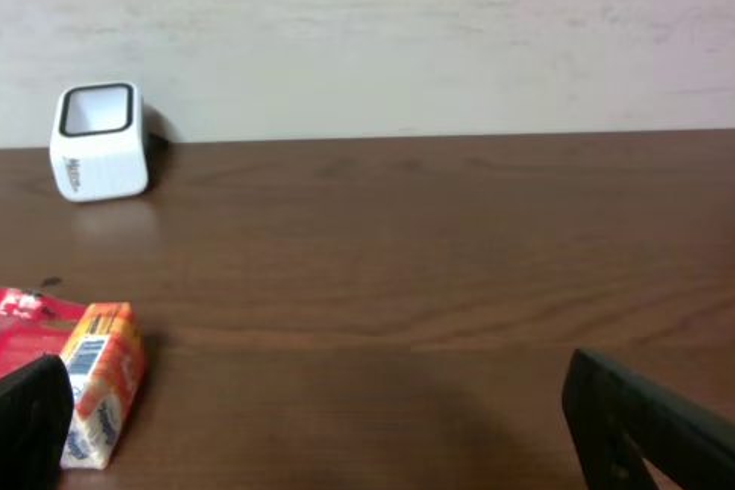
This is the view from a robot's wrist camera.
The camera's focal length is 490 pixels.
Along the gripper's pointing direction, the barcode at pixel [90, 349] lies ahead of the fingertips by 13.0 centimeters.
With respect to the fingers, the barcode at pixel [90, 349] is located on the left.
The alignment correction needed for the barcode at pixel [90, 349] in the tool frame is 11.4 centimeters to the left and 9.5 centimeters down.
